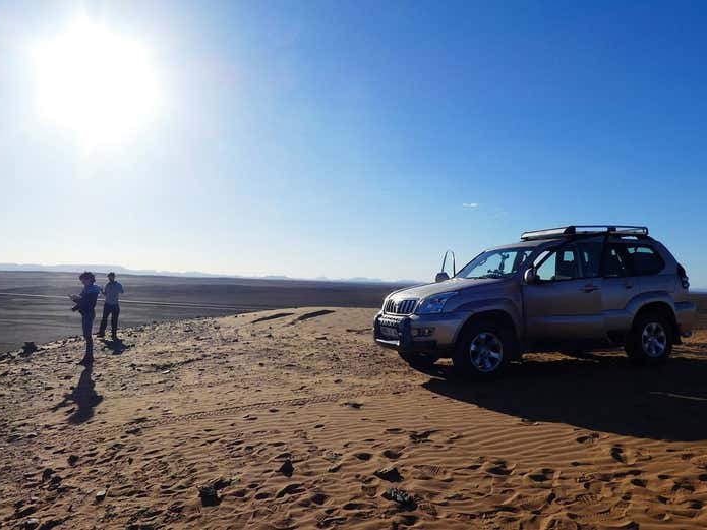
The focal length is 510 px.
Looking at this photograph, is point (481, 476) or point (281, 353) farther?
point (281, 353)

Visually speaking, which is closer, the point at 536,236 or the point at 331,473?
the point at 331,473

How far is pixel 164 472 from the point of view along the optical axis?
4.72m

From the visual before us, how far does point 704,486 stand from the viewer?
3.91 m

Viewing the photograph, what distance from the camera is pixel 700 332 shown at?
15.9 metres

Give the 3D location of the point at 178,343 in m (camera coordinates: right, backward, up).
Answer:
(-4.56, -13.23, -2.05)

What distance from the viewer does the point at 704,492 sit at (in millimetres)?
3812

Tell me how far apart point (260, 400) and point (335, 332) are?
7685 millimetres

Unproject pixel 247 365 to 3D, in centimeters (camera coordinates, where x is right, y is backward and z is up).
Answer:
(-206, -987, -197)

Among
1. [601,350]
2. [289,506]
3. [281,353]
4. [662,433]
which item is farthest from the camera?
[281,353]

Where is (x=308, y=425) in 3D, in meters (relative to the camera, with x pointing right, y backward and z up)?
(-0.51, -5.81, -1.85)

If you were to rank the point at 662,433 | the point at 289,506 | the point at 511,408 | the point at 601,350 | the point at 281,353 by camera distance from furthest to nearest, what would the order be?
1. the point at 281,353
2. the point at 601,350
3. the point at 511,408
4. the point at 662,433
5. the point at 289,506

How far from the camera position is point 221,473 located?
4.57 metres

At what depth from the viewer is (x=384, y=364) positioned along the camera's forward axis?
973 cm

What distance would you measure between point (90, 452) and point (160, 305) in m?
24.9

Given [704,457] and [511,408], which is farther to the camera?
[511,408]

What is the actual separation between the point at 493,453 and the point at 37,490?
166 inches

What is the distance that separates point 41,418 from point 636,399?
7.80 meters

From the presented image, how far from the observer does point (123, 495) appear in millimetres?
4313

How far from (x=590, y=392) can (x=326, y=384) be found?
12.6 feet

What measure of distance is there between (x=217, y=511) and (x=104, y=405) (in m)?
4.33

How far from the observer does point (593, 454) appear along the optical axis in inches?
182

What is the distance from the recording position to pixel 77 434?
6.08 meters
